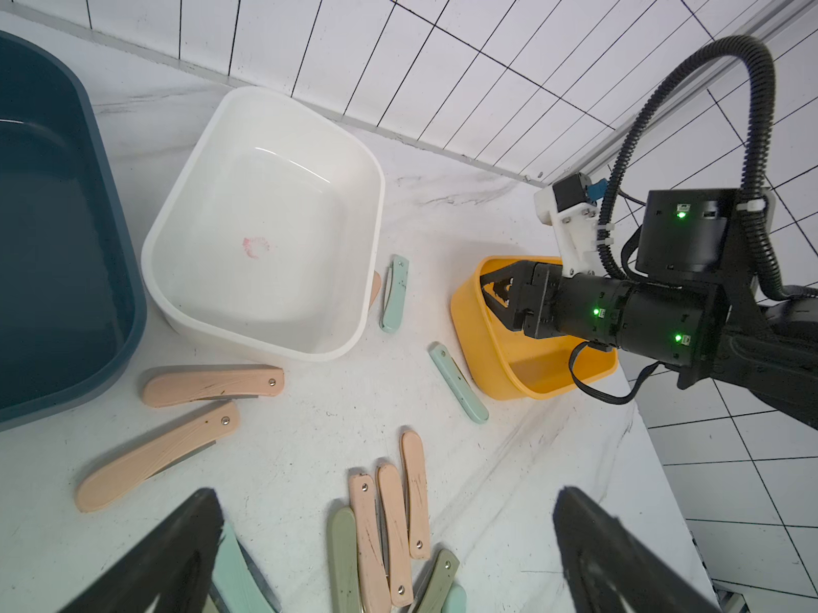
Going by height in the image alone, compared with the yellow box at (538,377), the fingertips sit lower.
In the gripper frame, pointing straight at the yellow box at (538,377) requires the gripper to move down.
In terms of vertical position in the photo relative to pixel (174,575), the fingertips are further up.
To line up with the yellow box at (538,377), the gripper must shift right.
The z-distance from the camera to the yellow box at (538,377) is 18.3 inches.
